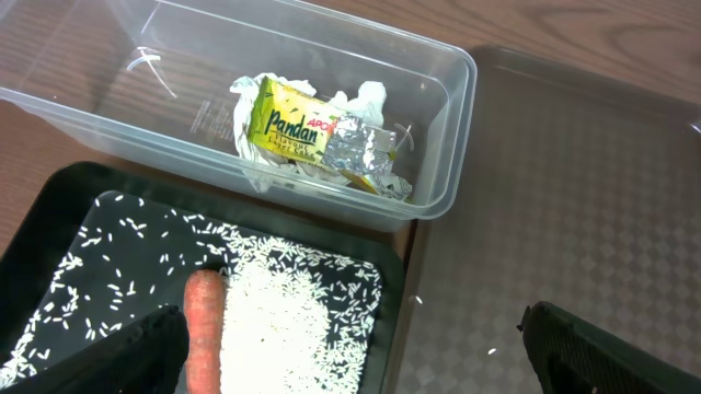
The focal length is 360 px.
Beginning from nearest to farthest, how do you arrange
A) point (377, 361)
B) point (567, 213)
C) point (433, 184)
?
1. point (433, 184)
2. point (377, 361)
3. point (567, 213)

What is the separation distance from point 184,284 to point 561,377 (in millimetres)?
270

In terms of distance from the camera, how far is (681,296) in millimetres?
311

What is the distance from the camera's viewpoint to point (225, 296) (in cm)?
26.8

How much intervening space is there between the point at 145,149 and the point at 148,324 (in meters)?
0.198

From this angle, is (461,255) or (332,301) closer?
(332,301)

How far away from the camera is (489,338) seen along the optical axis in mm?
286

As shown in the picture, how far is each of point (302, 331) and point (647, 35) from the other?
496 mm

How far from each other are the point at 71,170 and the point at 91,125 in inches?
2.64

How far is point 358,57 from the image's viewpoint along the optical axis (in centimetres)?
28.4

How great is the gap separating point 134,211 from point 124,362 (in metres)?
0.255

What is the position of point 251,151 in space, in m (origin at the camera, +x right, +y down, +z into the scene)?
(-0.077, -0.035, 0.269)

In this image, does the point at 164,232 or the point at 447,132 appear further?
the point at 164,232

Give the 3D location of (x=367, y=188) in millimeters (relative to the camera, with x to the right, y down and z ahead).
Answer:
(10, -6, 254)

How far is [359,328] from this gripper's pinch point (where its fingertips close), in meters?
0.197

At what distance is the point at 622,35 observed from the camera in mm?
404

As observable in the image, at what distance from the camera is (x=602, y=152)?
350 mm

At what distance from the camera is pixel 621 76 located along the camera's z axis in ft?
1.265

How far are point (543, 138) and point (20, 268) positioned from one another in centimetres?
44.9

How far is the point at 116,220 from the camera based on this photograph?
28.8 cm

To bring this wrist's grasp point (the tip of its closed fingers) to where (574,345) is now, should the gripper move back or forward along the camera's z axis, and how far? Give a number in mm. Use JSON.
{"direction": "back", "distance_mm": 24}

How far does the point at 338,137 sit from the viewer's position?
0.292 metres

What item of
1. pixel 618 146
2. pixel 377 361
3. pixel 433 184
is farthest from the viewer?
pixel 618 146

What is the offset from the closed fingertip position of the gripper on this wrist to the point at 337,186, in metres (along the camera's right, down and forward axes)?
(-0.008, -0.041, 0.125)

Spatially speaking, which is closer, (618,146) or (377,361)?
(377,361)

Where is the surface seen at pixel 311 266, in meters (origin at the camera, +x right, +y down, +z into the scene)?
(-0.034, 0.056, 0.290)

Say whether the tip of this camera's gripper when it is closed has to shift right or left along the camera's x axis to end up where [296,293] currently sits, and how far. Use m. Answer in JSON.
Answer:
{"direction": "left", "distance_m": 0.044}
